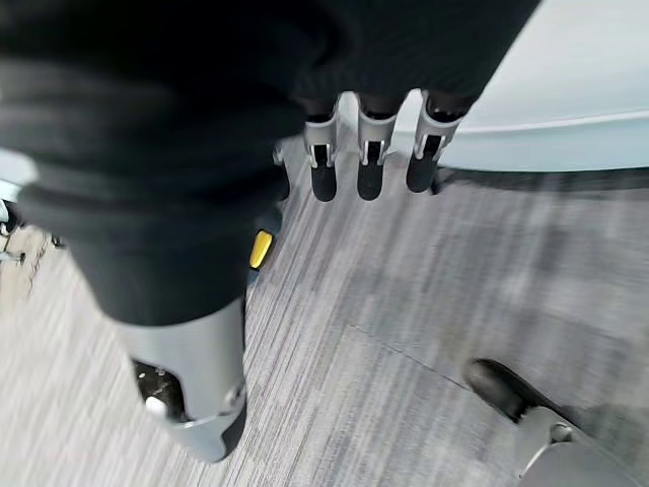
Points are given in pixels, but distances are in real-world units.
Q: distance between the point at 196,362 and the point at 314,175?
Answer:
Approximately 5.0 inches.
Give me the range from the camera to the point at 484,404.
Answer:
Approximately 21.8 inches.
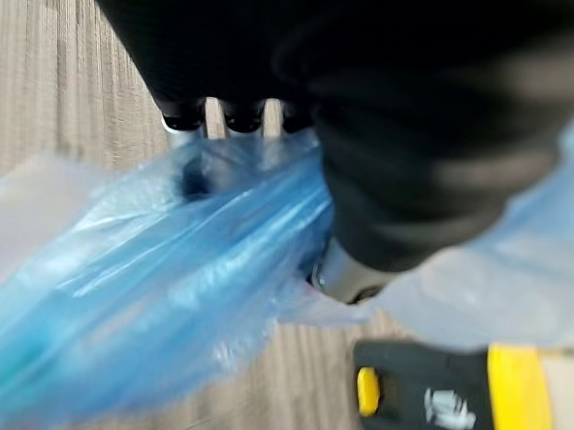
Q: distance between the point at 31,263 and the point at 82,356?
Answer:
Approximately 1.7 inches.
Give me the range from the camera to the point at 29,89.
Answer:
Approximately 21.7 inches.
